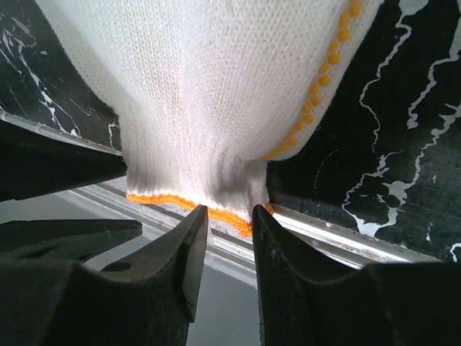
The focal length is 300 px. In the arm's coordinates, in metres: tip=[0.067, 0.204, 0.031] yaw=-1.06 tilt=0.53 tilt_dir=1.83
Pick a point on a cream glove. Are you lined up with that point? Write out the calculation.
Cream glove: pixel (205, 68)
Spot straight below the gripper: (230, 210)
Gap right in the picture ≈ -0.010 m
Gap up in the picture ≈ 0.071 m
Picture right, in the arm's axes = (cos(yaw), sin(yaw)) = (cos(-1.06), sin(-1.06)) = (0.489, -0.872)
Picture up, in the arm's axes = (-sin(yaw), cos(yaw)) = (0.872, 0.489)
Move = gap right × picture right + gap up × picture up = -0.010 × (0.489, -0.872) + 0.071 × (0.872, 0.489) = (0.057, 0.043) m
New position = tip + move = (0.067, 0.204) + (0.057, 0.043) = (0.124, 0.247) m
Distance to move = √(0.057² + 0.043²) = 0.071 m
Lined up (within 0.02 m)? 0.071 ≥ 0.02, so no
